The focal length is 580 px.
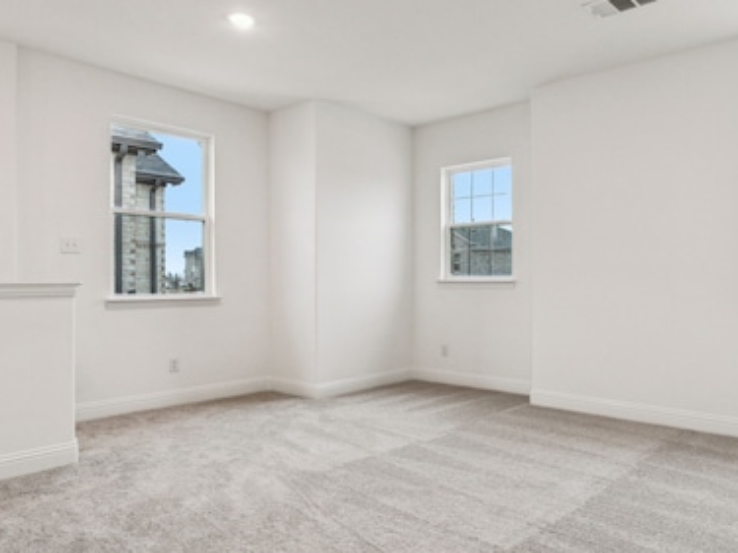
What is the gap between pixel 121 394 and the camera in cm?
492

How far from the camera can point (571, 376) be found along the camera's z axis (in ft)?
14.9

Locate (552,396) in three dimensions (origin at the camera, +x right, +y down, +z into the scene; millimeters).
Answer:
(1549, 1010, 4675)

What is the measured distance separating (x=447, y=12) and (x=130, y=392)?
149 inches

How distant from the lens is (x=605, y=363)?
434 centimetres

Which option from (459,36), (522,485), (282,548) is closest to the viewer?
(282,548)

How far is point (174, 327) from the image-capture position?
17.2ft

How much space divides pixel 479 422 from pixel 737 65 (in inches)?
122

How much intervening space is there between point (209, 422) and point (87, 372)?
3.39 feet

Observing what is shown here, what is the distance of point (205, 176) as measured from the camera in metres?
5.53

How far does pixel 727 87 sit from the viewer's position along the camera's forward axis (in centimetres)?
369

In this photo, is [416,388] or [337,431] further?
[416,388]

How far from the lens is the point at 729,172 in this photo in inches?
145

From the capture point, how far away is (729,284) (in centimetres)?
369

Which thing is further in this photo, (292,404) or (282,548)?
(292,404)

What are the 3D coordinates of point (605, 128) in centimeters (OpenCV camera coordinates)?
(187, -117, 435)

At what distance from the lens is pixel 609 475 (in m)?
3.03

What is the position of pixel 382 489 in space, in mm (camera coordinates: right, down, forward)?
(84, 1097, 2979)

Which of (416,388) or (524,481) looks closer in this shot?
(524,481)

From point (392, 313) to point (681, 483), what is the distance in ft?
11.8

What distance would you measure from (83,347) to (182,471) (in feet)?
6.07

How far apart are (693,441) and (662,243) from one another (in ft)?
4.67

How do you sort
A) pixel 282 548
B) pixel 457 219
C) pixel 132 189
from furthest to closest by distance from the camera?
pixel 457 219 → pixel 132 189 → pixel 282 548
